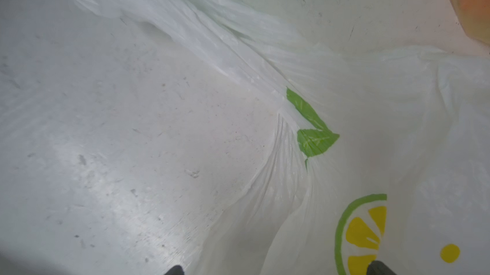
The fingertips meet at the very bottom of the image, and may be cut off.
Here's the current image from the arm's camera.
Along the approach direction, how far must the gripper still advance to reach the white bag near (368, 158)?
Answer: 0.083 meters
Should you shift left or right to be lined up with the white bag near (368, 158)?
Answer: Right
